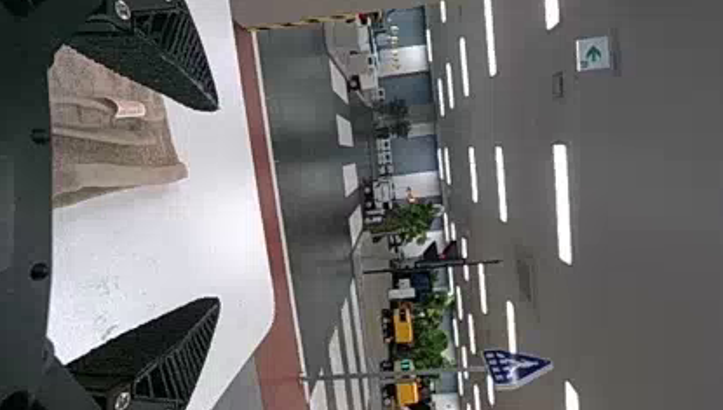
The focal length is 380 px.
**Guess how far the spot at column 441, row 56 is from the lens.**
That's 10.34 m.

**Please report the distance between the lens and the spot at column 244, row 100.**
2.75 m, roughly.

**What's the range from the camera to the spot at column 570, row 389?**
Depth: 4.28 m.

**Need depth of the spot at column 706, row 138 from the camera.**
The spot at column 706, row 138 sits about 2.04 m away.

